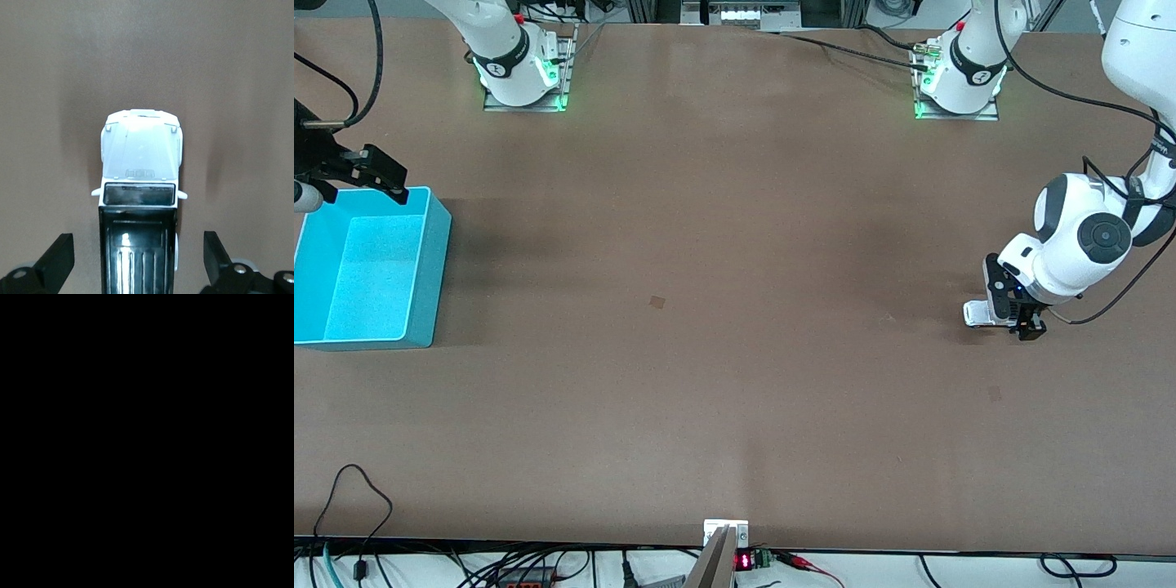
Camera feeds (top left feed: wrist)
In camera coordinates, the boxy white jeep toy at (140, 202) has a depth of 13 centimetres.
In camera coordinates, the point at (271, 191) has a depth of 18 centimetres.
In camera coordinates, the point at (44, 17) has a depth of 16 centimetres.
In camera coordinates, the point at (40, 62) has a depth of 16 centimetres.
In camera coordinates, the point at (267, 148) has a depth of 17 centimetres.
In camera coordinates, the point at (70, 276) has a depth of 19 centimetres.
